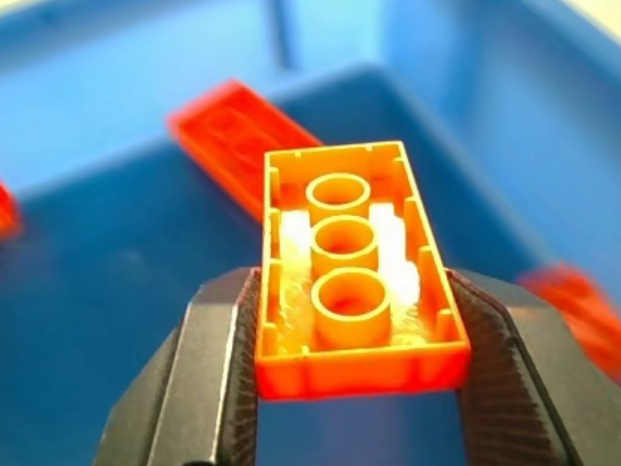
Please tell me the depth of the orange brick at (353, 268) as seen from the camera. 9.4 centimeters or so.
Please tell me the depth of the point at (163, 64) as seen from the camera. 20.1 centimeters or so.
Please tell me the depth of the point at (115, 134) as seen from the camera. 20.6 centimeters or so.
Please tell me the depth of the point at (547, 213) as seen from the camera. 15.2 centimeters or so.
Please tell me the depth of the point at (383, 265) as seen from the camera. 10.2 centimeters or so.
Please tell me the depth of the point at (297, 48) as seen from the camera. 21.8 centimeters or so.
